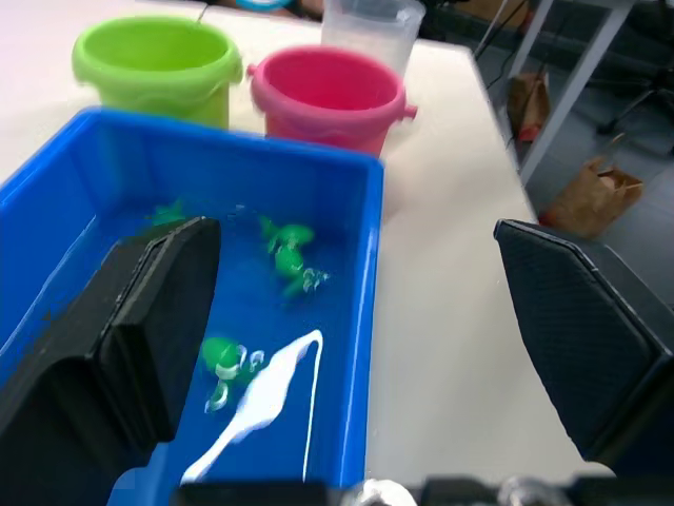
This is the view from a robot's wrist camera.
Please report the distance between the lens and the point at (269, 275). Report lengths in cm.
That's 24.9 cm.

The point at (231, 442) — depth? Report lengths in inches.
7.0 in.

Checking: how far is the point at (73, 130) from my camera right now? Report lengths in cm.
Depth: 23.6 cm.

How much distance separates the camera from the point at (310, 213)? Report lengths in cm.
The point at (310, 213) sits about 26.7 cm away.

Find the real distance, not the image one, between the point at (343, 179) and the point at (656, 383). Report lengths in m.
Just about 0.209 m.

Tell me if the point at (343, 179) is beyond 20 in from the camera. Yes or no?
no

